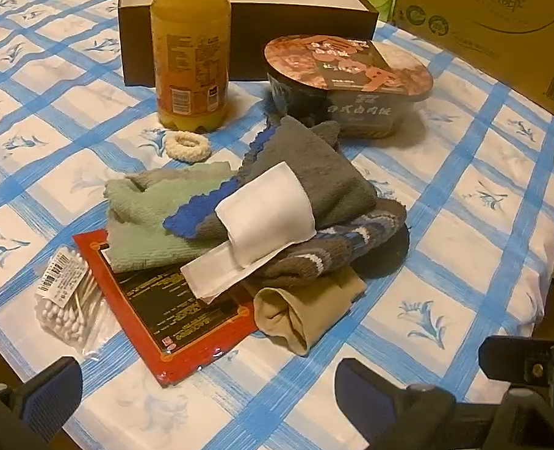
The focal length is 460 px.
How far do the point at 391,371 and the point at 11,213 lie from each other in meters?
0.396

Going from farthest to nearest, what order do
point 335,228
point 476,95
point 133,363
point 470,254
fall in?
point 476,95
point 470,254
point 335,228
point 133,363

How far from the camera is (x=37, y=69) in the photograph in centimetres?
58.4

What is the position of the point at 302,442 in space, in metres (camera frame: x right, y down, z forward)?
(0.024, 0.163, 0.317)

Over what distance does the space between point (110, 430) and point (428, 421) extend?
287 mm

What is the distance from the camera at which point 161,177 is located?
1.406 feet

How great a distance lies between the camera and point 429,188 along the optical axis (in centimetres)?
52.3

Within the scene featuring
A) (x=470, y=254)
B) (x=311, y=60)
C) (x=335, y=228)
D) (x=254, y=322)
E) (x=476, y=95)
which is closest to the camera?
(x=254, y=322)

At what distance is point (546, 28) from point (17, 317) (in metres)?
0.855

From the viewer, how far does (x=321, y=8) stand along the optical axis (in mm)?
550

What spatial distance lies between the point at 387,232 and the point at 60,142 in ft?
1.233

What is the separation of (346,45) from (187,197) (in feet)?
0.986

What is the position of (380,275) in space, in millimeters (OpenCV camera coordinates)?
(100, 48, 430)

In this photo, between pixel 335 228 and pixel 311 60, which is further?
pixel 311 60

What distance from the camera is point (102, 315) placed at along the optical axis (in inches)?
14.03

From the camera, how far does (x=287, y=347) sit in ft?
1.204

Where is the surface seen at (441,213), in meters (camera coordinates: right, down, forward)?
(0.189, -0.015, 0.499)

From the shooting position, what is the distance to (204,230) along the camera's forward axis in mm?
375

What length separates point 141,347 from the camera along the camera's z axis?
0.342 meters

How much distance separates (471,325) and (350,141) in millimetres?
267

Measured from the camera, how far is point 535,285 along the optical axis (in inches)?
17.67

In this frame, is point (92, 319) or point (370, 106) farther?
point (370, 106)

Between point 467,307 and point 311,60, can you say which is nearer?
point 467,307
